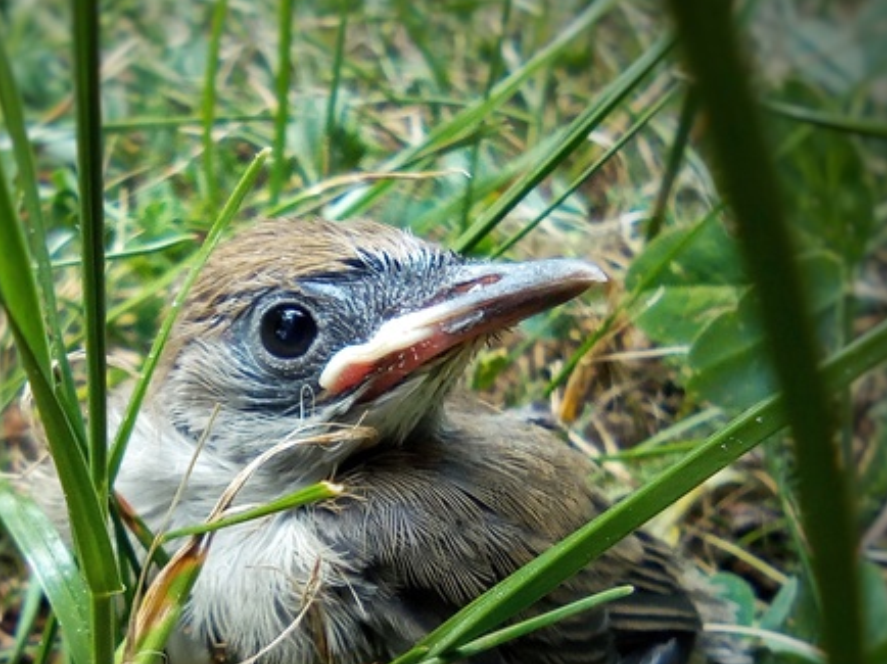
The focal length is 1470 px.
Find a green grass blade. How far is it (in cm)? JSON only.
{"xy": [679, 481], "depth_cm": 10.5}
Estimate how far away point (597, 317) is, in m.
0.16
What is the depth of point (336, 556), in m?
0.13
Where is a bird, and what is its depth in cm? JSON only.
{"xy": [397, 481], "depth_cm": 13.7}
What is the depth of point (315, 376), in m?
0.14
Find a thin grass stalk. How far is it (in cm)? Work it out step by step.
Location: (176, 311)
Opposite edges: (111, 479), (258, 152)
Size in pixels = sqrt((258 - 111)^2 + (479 - 152)^2) = 359 px
Physical size ≈ 2.9 cm
Distance from the camera = focal length * physical size / size in pixels = 1470 * 2.9 / 359 = 11.9 cm
